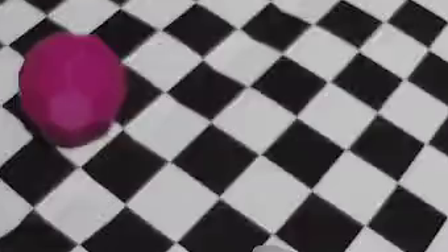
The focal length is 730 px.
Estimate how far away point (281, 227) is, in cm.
21.3
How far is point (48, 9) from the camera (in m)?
0.269
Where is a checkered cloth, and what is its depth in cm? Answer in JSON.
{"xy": [272, 137], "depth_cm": 23.2}
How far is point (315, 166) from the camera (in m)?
0.225
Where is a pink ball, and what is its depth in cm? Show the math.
Position in the image: (71, 87)
Edge pixels: (31, 47), (111, 126)
Apparent size = √((111 - 31)² + (126 - 47)²) = 112 px
True size ≈ 3.4 cm
Depth = focal length × true size / apparent size = 730 × 3.4 / 112 = 22.2 cm
